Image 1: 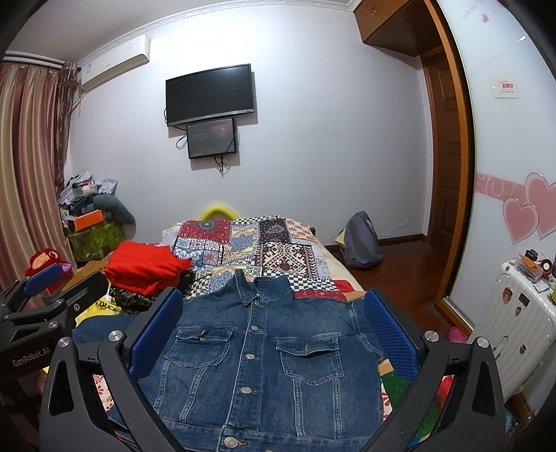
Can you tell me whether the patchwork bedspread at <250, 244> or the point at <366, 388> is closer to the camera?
point at <366, 388>
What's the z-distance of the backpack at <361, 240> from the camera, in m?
1.636
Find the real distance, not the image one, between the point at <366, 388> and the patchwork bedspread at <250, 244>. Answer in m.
0.765
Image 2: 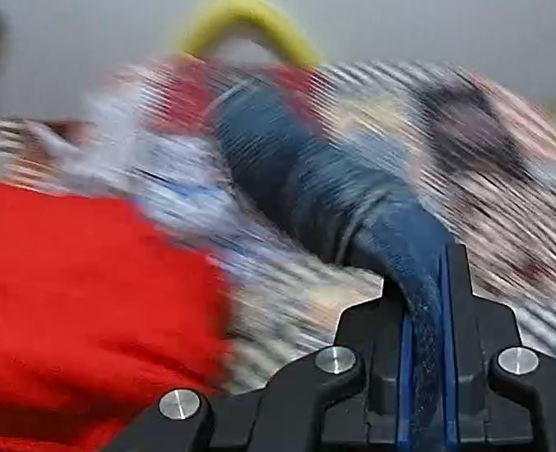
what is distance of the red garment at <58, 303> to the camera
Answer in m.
0.340
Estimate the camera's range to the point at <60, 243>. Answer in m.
0.392
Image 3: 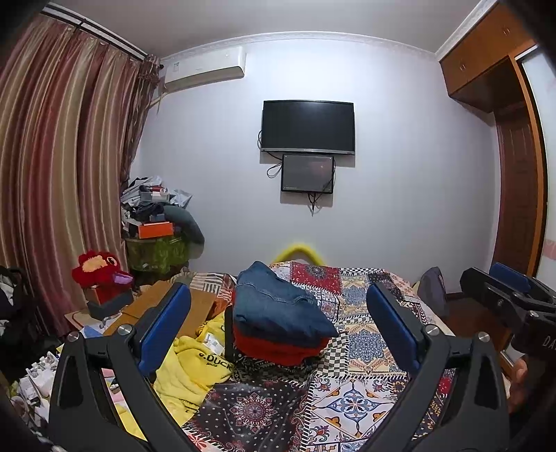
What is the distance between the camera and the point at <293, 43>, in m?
1.446
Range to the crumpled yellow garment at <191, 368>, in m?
0.408
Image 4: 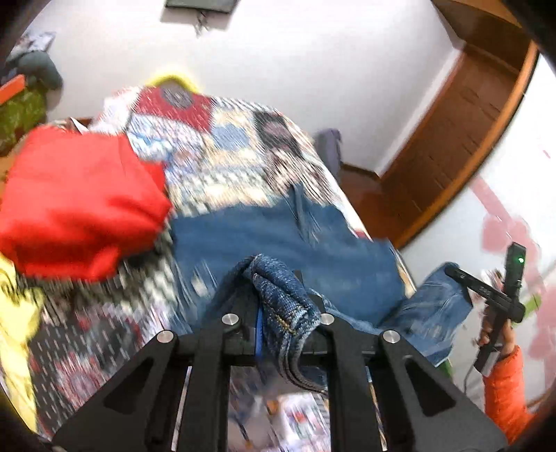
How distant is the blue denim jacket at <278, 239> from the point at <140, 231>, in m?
0.224
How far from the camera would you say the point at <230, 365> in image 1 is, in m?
0.322
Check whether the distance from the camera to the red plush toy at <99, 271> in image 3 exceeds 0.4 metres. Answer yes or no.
yes
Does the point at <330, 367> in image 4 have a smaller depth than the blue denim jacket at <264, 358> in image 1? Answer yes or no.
yes
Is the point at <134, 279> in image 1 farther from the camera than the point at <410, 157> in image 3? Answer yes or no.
no
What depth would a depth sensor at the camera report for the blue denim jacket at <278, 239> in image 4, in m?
0.367
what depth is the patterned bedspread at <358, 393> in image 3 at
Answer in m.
0.341
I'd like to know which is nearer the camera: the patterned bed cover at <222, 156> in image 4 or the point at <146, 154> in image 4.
point at <146, 154> in image 4
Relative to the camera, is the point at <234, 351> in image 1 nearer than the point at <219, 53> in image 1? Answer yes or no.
yes
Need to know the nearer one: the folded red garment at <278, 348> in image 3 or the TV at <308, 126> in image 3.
folded red garment
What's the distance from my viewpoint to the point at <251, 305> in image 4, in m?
0.085
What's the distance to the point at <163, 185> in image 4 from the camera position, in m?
0.312
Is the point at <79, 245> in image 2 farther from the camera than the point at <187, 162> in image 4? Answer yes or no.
no
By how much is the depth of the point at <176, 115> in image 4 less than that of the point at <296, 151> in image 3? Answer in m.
1.067
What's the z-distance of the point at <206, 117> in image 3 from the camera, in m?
1.680
